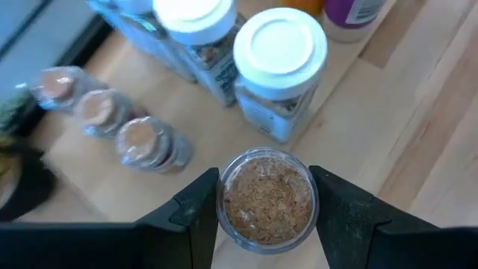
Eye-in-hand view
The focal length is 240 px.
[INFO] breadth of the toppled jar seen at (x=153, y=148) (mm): 37
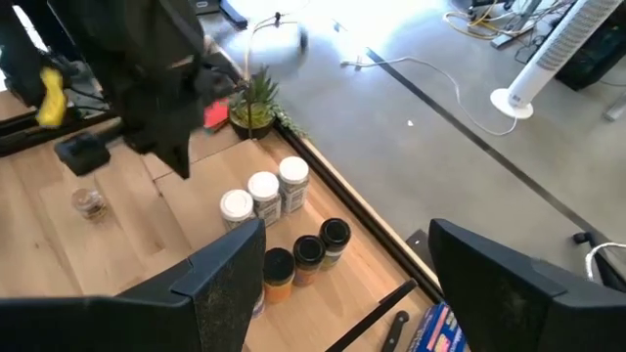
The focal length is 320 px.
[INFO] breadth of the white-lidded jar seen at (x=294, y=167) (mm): 42
